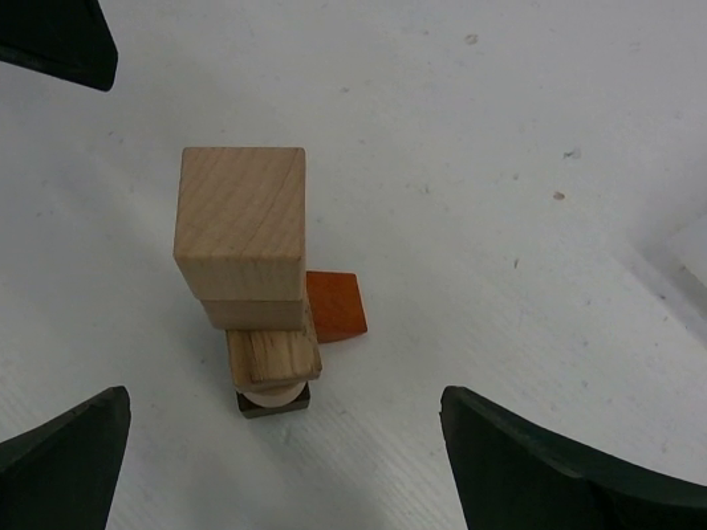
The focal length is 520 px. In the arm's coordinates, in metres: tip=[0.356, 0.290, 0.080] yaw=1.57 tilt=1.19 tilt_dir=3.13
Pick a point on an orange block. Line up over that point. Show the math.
Orange block: at (333, 290)
Spot straight below the gripper: (289, 427)
Error right in the picture ≈ 0.020 m
Error up in the picture ≈ 0.059 m
Picture right, in the arm's axes = (cos(yaw), sin(yaw)) = (cos(1.57), sin(1.57)) = (0.001, 1.000)
Picture up, in the arm's axes = (-sin(yaw), cos(yaw)) = (-1.000, 0.001)
Move = error right · picture right + error up · picture up = 0.020 · (0.001, 1.000) + 0.059 · (-1.000, 0.001) = (-0.059, 0.020) m
Target = tip + move = (0.356, 0.290) + (-0.059, 0.020) = (0.297, 0.310) m
Length of the move = √((-0.059)² + 0.020²) = 0.062 m
Already lined up (within 0.02 m)? 0.062 ≥ 0.02, so no
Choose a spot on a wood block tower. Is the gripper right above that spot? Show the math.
Wood block tower: at (239, 237)
Spot straight below the gripper: (289, 427)
Error right in the picture ≈ -0.011 m
Error up in the picture ≈ 0.026 m
Picture right, in the arm's axes = (cos(yaw), sin(yaw)) = (cos(1.57), sin(1.57)) = (0.001, 1.000)
Picture up, in the arm's axes = (-sin(yaw), cos(yaw)) = (-1.000, 0.001)
Move = error right · picture right + error up · picture up = -0.011 · (0.001, 1.000) + 0.026 · (-1.000, 0.001) = (-0.026, -0.011) m
Target = tip + move = (0.356, 0.290) + (-0.026, -0.011) = (0.330, 0.279) m
Length of the move = √((-0.026)² + (-0.011)²) = 0.028 m
Lined up (within 0.02 m)? 0.028 ≥ 0.02, so no
